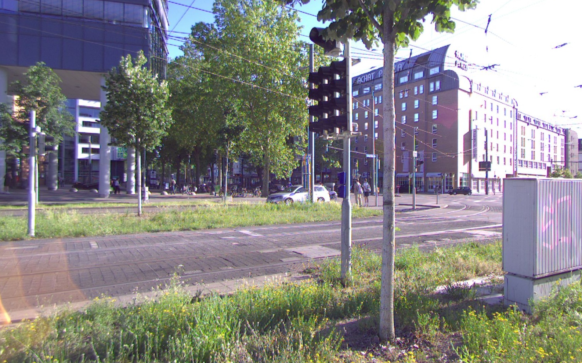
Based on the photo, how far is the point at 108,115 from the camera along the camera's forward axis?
572 inches

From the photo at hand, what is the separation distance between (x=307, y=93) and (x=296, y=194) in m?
15.5

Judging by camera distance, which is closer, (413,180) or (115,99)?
(115,99)

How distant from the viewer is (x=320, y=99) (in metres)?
5.99

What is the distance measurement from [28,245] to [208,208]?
28.8 feet

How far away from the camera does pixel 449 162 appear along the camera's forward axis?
226 ft

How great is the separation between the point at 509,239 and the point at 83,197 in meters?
29.7

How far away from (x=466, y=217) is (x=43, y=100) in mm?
23894

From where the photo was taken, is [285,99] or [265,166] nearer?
[285,99]

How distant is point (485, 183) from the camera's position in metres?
77.2

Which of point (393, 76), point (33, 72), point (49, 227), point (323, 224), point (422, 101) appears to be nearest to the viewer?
point (393, 76)

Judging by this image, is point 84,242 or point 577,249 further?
point 84,242

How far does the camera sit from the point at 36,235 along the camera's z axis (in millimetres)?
10302

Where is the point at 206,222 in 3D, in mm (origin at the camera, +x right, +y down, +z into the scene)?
(-3009, 1399, 12989)

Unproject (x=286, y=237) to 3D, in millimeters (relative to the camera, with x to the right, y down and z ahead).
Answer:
(-109, 1509, 10262)

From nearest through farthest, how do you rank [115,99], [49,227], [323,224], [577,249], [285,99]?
1. [577,249]
2. [49,227]
3. [323,224]
4. [115,99]
5. [285,99]

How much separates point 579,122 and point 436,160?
47.4 metres

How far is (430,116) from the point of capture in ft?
238

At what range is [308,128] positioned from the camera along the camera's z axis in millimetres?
5944

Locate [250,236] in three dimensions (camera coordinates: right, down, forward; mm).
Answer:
(-1123, 1495, 10271)

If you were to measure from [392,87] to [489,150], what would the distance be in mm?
85965

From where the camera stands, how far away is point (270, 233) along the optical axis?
429 inches

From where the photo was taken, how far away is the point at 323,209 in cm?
1860
